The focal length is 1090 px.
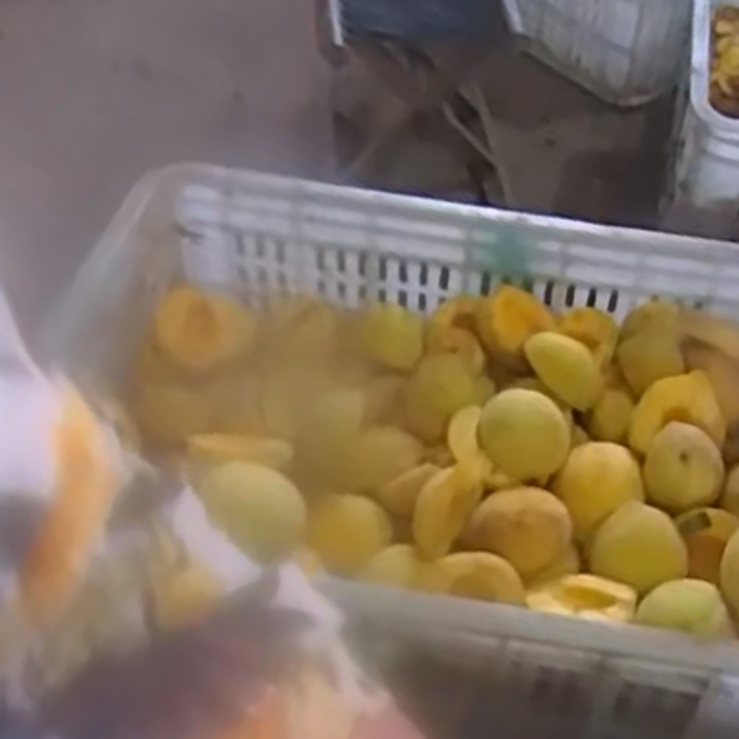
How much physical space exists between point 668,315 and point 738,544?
0.224m

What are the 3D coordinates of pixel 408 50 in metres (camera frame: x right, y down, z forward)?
(0.047, -0.376, 1.250)

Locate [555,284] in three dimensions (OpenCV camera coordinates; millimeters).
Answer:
(154, -70, 884)

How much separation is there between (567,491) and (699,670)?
176mm

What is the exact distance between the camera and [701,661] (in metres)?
0.617

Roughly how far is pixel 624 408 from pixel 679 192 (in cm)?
35.8

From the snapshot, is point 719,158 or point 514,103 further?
point 514,103

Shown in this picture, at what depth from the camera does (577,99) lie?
143.1 centimetres

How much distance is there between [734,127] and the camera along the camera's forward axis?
955mm

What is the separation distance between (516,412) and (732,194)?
0.399m

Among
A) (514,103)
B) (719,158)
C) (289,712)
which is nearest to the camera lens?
(289,712)

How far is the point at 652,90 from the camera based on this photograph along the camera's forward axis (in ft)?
4.479

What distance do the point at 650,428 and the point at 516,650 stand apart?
0.202 metres

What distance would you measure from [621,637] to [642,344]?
11.62 inches

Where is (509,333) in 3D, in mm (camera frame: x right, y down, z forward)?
(111, -29, 847)

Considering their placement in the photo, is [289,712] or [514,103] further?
[514,103]

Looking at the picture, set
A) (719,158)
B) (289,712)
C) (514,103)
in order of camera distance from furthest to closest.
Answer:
(514,103), (719,158), (289,712)

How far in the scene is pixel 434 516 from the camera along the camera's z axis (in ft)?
2.510

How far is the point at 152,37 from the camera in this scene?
1.550 meters

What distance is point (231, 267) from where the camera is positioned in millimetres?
962

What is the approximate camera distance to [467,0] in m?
1.090

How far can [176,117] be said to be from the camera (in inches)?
60.40
